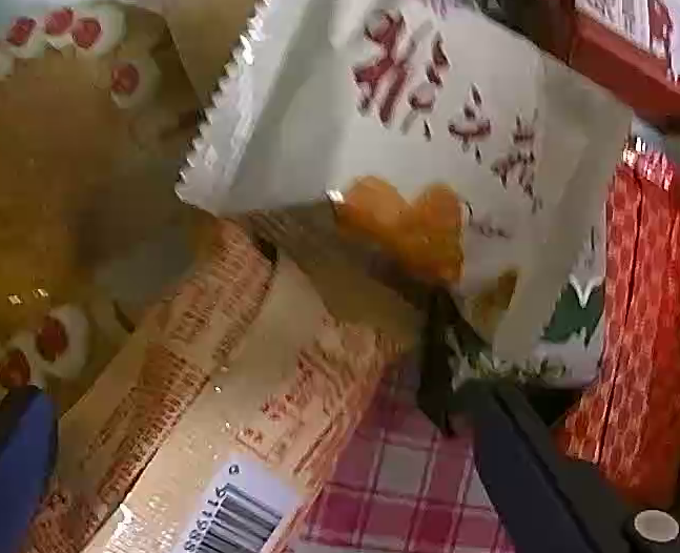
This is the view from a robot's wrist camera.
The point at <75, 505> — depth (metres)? Roughly 0.097 metres.
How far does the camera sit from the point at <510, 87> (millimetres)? Depth: 122 millimetres.
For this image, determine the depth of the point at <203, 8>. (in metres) Estimated at 0.122 metres.
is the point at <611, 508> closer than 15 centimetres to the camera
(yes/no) Yes
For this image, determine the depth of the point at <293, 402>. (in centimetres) Around 11.4 centimetres.
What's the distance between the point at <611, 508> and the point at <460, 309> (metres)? roughly 0.064 metres
